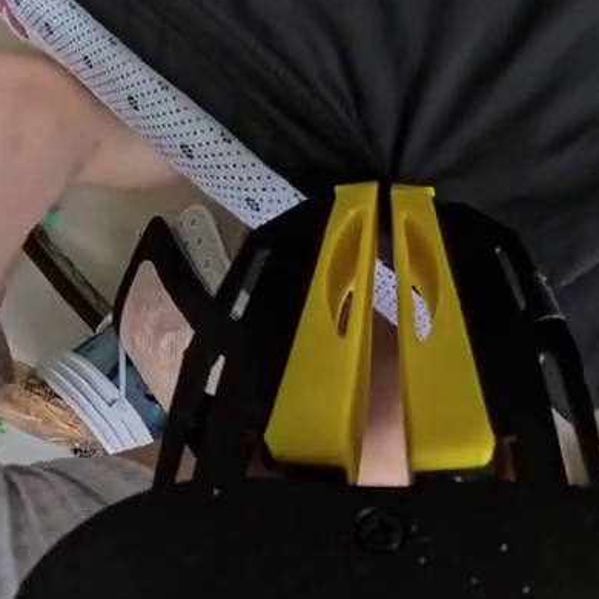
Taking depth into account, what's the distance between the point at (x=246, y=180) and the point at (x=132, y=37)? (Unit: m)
0.11m
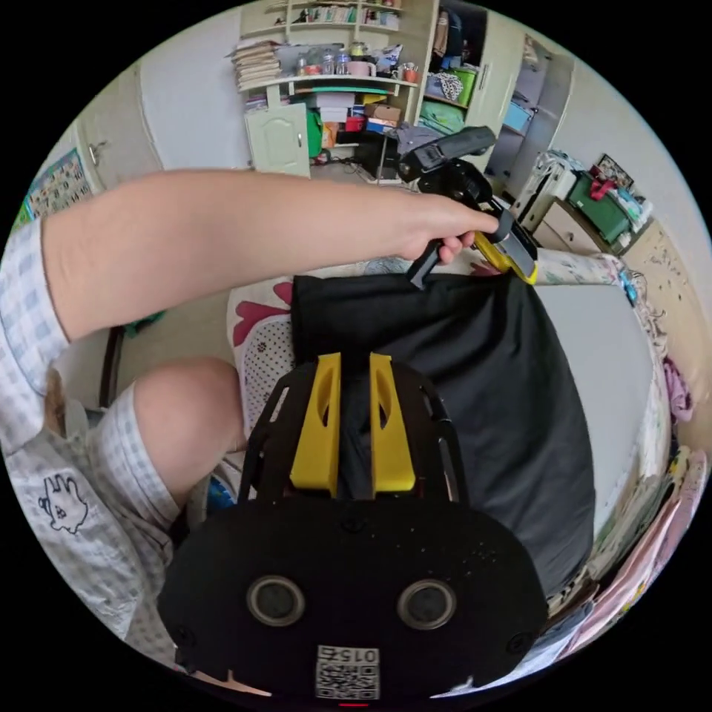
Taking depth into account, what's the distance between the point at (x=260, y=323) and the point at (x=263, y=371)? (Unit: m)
0.05m
